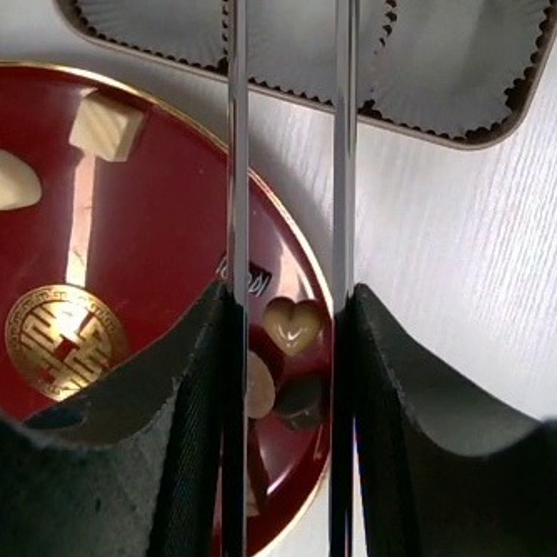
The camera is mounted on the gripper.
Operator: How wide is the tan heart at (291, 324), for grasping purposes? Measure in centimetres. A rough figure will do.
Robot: 3 cm
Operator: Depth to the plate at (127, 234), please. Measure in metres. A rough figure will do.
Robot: 0.32 m
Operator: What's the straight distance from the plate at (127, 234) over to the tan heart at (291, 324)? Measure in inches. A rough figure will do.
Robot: 4 in
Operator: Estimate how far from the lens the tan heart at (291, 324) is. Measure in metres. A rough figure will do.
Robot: 0.32 m
